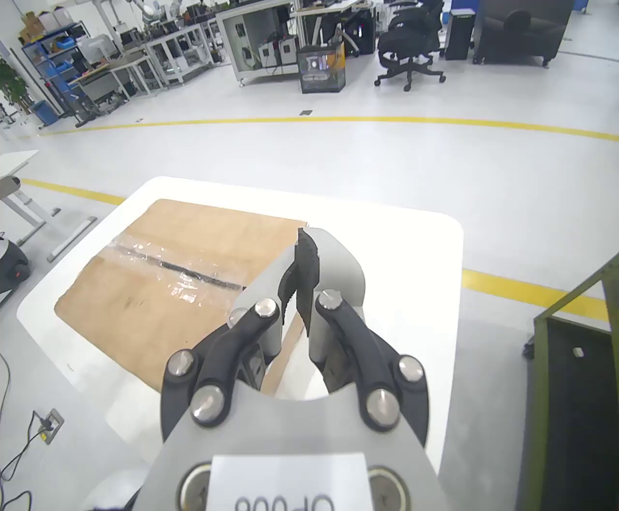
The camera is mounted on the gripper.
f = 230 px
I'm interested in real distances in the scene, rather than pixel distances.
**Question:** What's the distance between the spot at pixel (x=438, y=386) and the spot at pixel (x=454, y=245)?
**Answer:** approx. 0.256 m

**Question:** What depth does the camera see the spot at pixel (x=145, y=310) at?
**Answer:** approx. 0.279 m

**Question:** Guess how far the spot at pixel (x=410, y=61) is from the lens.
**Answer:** approx. 2.370 m

